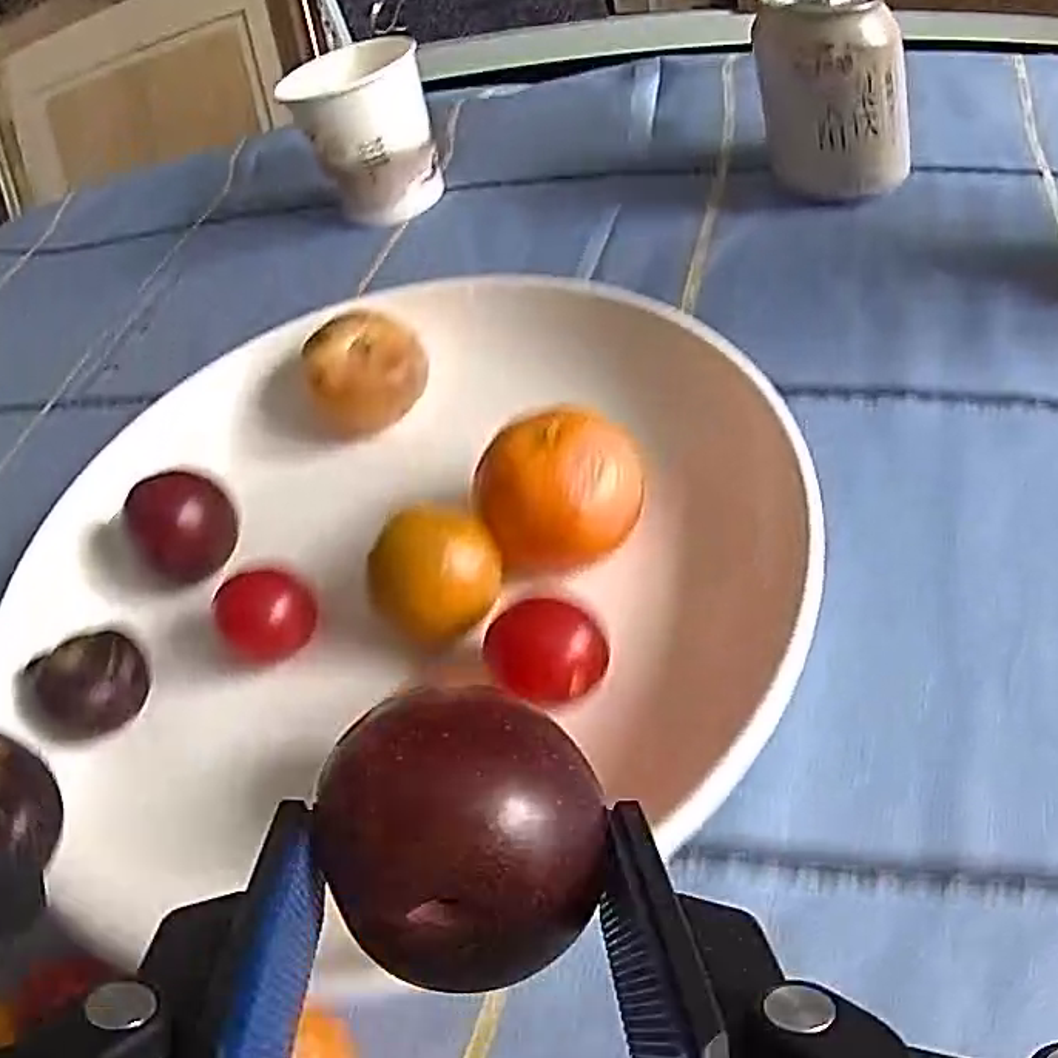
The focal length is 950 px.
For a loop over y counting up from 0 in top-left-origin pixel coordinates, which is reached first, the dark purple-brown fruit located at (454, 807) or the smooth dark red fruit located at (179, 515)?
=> the smooth dark red fruit
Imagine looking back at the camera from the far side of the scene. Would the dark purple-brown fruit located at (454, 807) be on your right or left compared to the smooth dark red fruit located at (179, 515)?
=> left
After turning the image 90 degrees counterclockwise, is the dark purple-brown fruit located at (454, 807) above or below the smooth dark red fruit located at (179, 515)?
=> above
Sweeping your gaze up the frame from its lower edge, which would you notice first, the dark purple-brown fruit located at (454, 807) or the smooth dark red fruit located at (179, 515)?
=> the dark purple-brown fruit
